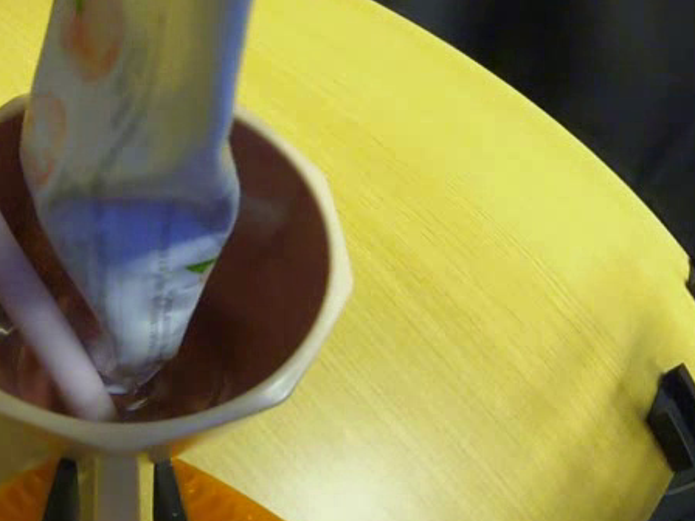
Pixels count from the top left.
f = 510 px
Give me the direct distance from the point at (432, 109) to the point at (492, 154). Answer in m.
0.060 m or so.
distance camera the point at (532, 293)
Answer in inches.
That's 11.7 in.
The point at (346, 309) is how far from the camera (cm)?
I'd estimate 24.0 cm.
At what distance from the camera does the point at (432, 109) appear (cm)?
It's roughly 37.4 cm from the lens.
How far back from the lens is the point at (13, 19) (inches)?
11.2 in from the camera.
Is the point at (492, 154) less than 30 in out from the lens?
Yes.
